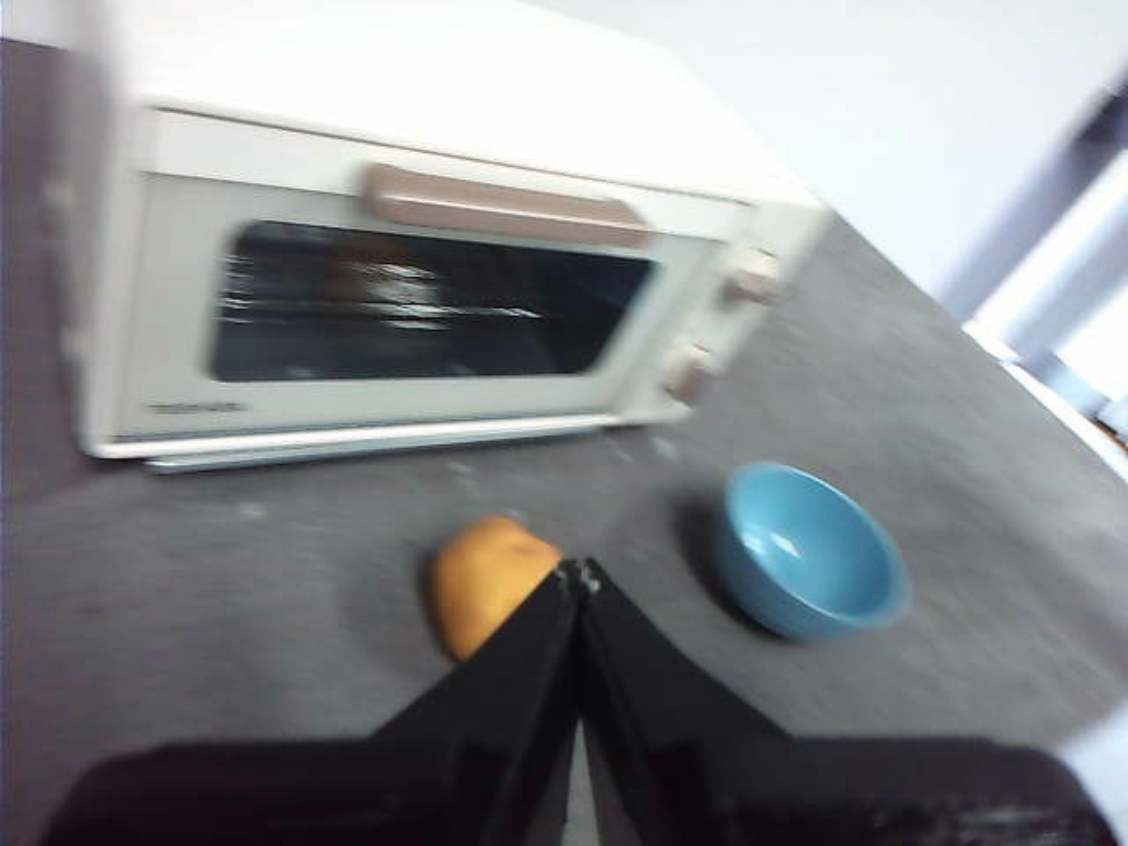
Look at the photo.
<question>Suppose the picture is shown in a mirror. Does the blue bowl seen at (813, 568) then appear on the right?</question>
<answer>No.</answer>
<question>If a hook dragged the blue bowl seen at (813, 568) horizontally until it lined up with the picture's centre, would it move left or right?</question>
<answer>Left.</answer>
